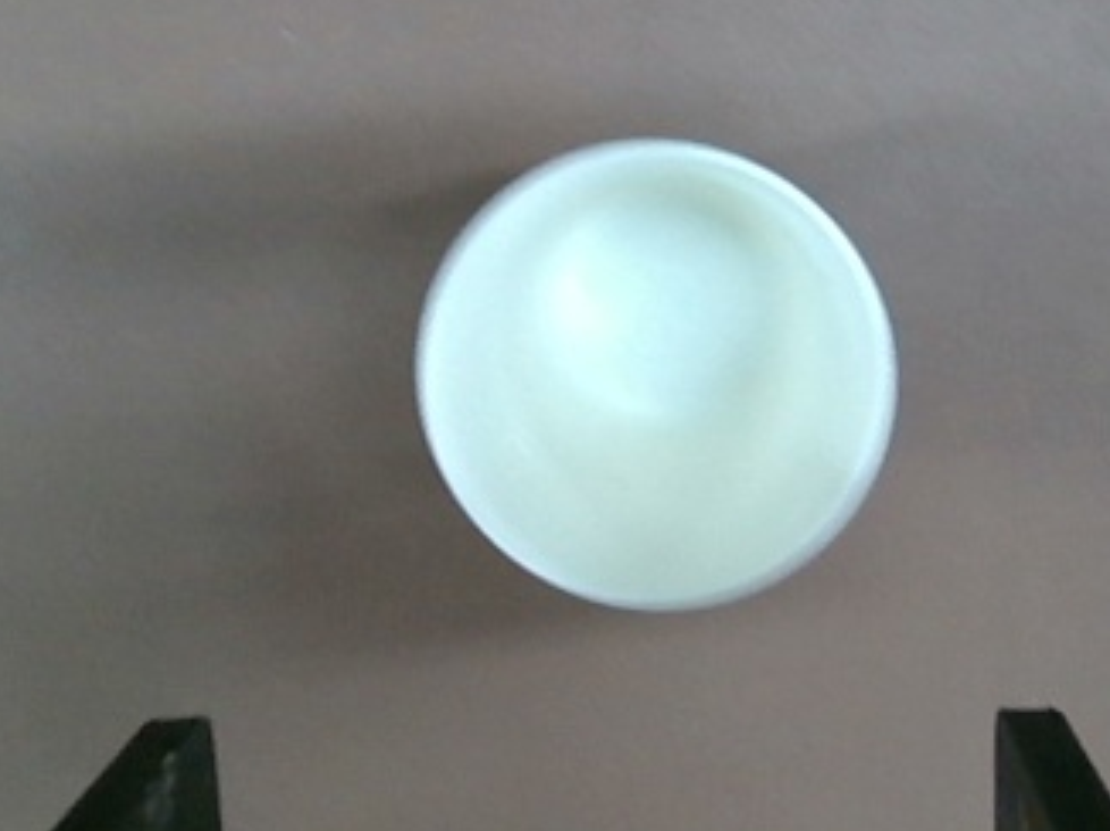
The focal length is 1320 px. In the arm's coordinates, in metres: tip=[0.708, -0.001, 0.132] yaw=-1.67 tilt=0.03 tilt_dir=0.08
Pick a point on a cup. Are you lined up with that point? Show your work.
Cup: at (655, 376)
Where the gripper would land: (625, 593)
Offset right in the picture ≈ 0.003 m
Offset up in the picture ≈ 0.025 m
Picture right, in the arm's axes = (cos(yaw), sin(yaw)) = (cos(-1.67), sin(-1.67)) = (-0.099, -0.995)
Picture up, in the arm's axes = (-sin(yaw), cos(yaw)) = (0.995, -0.099)
Move = offset right × picture right + offset up × picture up = 0.003 × (-0.099, -0.995) + 0.025 × (0.995, -0.099) = (0.025, -0.005) m
Target = tip + move = (0.708, -0.001) + (0.025, -0.005) = (0.733, -0.006) m
Distance to move = √(0.025² + (-0.005)²) = 0.025 m
Lined up (within 0.02 m)? 0.025 ≥ 0.02, so no
